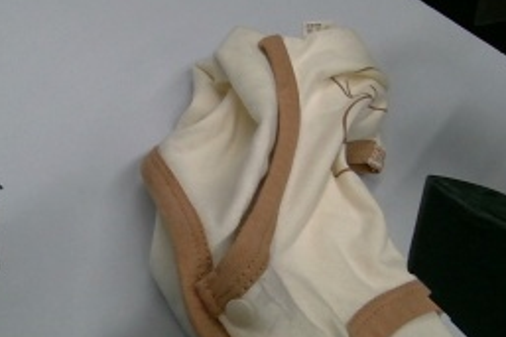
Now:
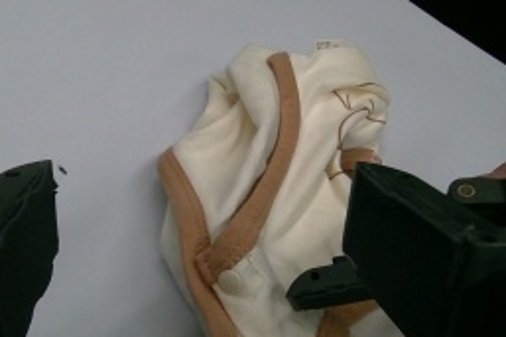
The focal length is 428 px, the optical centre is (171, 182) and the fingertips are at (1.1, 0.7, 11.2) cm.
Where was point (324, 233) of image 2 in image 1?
[335, 240]
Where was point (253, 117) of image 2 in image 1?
[250, 110]
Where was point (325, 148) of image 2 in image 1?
[330, 143]
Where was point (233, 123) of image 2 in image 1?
[226, 117]
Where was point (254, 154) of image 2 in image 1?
[258, 154]
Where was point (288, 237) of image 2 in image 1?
[296, 247]
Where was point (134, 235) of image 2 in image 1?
[118, 252]
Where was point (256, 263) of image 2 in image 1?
[270, 287]
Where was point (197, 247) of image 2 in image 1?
[198, 270]
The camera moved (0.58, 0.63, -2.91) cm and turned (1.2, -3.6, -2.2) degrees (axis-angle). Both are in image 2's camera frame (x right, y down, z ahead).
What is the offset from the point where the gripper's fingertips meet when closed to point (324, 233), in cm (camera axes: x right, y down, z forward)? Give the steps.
Same point in image 1: (335, 240)
Lens distortion: small
Without the rotation = (335, 240) rotated by (-1.2, 3.6, 2.2) degrees = (365, 258)
Parallax in x = 365 - 324 = 41 px
Pixels from centre = 365 - 171 = 194 px
Depth = (focal length × move right - pixels from centre × move ahead) / parallax = (428 × 0.58 - 194 × (-2.91)) / 41 = (248.24 - (-564.54)) / 41 = 812.78 / 41 = 19.8 cm
Right of the camera = (x - centre x) × depth / focal length = (324 - 171) × 19.8 / 428 = 7.1 cm
Down from the camera = (y - centre y) × depth / focal length = (233 - 182) × 19.8 / 428 = 2.4 cm
Offset = (right, down, depth) - fingertips = (7.1, 2.4, 19.8) - (1.1, 0.7, 11.2) = (6.0, 1.7, 8.6) cm
Would the fingertips close on that exact spot? no
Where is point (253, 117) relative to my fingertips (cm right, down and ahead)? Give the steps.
Same point in image 1: (250, 110)
Lens distortion: small
Without the rotation = (250, 110) rotated by (-1.2, 3.6, 2.2) degrees = (280, 122)
Parallax in x = 280 - 253 = 27 px
Pixels from centre = 280 - 171 = 109 px
Depth = (focal length × move right - pixels from centre × move ahead) / parallax = (428 × 0.58 - 109 × (-2.91)) / 27 = (248.24 - (-317.19)) / 27 = 565.43 / 27 = 20.9 cm
Right of the camera = (x - centre x) × depth / focal length = (253 - 171) × 20.9 / 428 = 4.0 cm
Down from the camera = (y - centre y) × depth / focal length = (117 - 182) × 20.9 / 428 = -3.2 cm
Offset = (right, down, depth) - fingertips = (4.0, -3.2, 20.9) - (1.1, 0.7, 11.2) = (2.9, -3.9, 9.7) cm
Would the fingertips close on that exact spot? no
